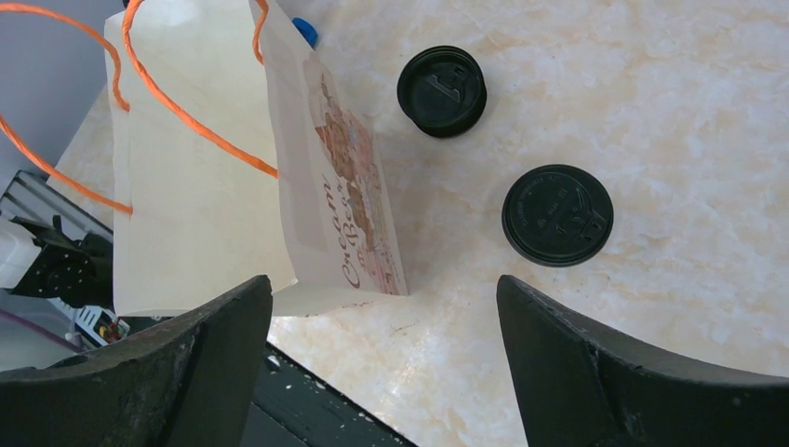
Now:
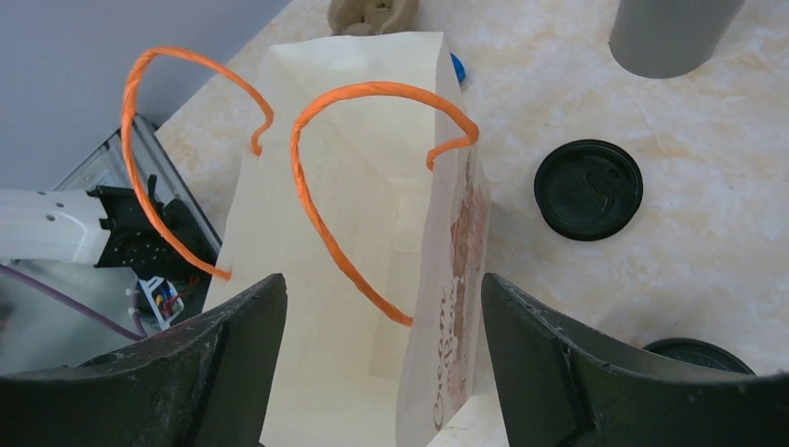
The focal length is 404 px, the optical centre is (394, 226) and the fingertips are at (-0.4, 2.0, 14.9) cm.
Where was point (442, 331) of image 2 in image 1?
[334, 212]
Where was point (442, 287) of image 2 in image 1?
[321, 174]
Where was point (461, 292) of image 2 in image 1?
[357, 194]
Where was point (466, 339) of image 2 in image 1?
[381, 241]
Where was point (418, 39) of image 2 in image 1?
out of view
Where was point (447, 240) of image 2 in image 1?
[312, 135]
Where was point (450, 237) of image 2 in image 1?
[318, 137]
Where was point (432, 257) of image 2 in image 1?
[292, 135]
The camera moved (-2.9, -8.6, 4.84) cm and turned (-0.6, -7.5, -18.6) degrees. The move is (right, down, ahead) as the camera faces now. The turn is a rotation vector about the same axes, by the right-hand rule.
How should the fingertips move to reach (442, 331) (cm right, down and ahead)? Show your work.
Match in image 1: (334, 212)
Lens distortion: small
Without the rotation = (334, 212) rotated by (0.6, 7.5, 18.6) degrees = (395, 198)
Parallax in y = 198 - 331 = -133 px
Pixels from centre = 198 - 226 = -28 px
Depth = (focal length * move down - pixels from centre * move ahead) / parallax = (404 * (-8.6) - (-28) * 4.84) / (-133) = (-3474.4 - (-135.52)) / (-133) = -3338.88 / (-133) = 25.1 cm
Right of the camera = (x - centre x) * depth / focal length = (442 - 394) * 25.1 / 404 = 3.0 cm
Down from the camera = (y - centre y) * depth / focal length = (331 - 226) * 25.1 / 404 = 6.5 cm
Offset = (right, down, depth) - fingertips = (3.0, 6.5, 25.1) - (-0.4, 2.0, 14.9) = (3.4, 4.5, 10.2) cm
Between the fingers? no
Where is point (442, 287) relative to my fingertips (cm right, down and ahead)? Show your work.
Match in image 1: (321, 174)
Lens distortion: small
Without the rotation = (321, 174) rotated by (0.6, 7.5, 18.6) degrees = (394, 158)
Parallax in y = 158 - 287 = -129 px
Pixels from centre = 158 - 226 = -68 px
Depth = (focal length * move down - pixels from centre * move ahead) / parallax = (404 * (-8.6) - (-68) * 4.84) / (-129) = (-3474.4 - (-329.12)) / (-129) = -3145.28 / (-129) = 24.4 cm
Right of the camera = (x - centre x) * depth / focal length = (442 - 394) * 24.4 / 404 = 2.9 cm
Down from the camera = (y - centre y) * depth / focal length = (287 - 226) * 24.4 / 404 = 3.7 cm
Offset = (right, down, depth) - fingertips = (2.9, 3.7, 24.4) - (-0.4, 2.0, 14.9) = (3.3, 1.7, 9.5) cm
Between the fingers? no
